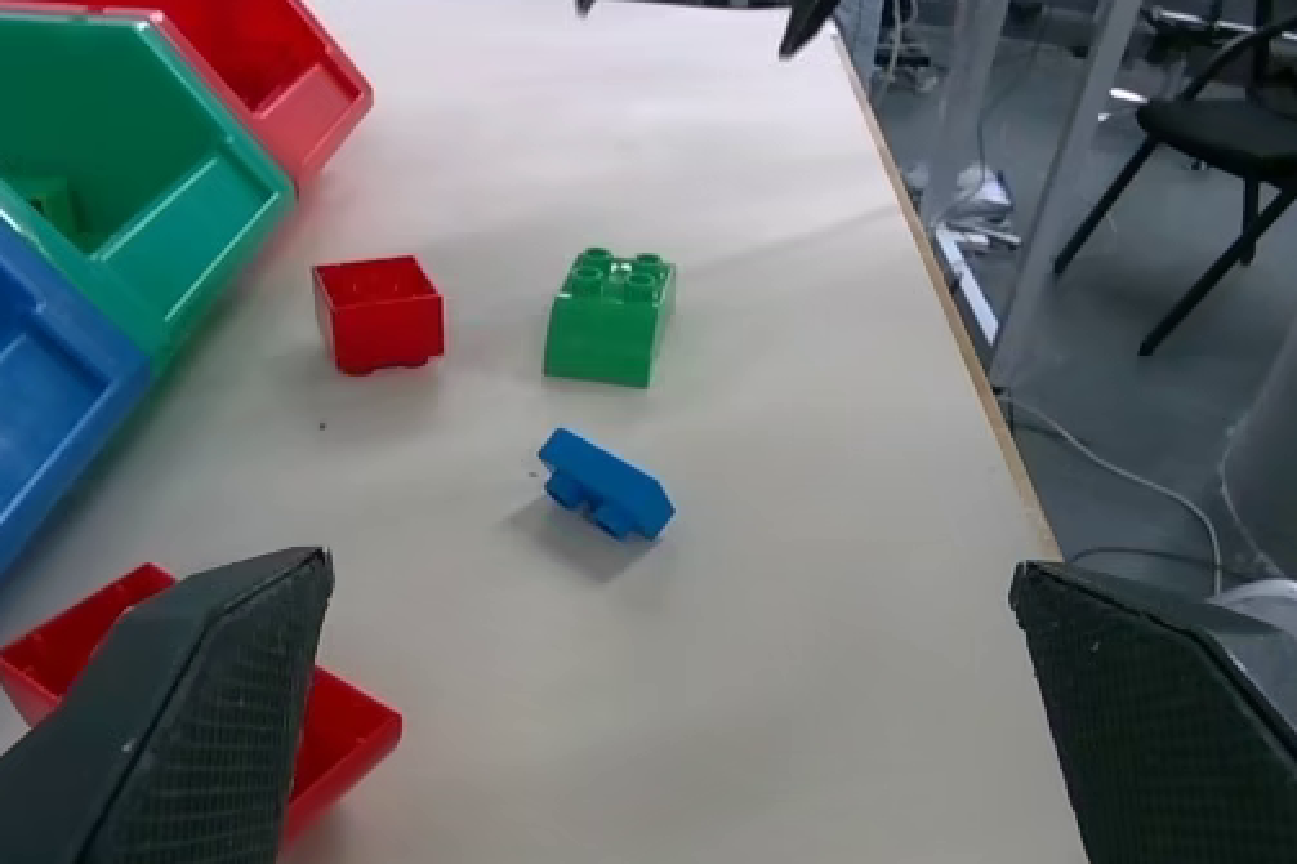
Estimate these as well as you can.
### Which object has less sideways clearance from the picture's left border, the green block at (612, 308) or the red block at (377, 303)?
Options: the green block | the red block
the red block

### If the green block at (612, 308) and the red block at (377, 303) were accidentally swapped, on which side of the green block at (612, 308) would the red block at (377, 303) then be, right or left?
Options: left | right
right

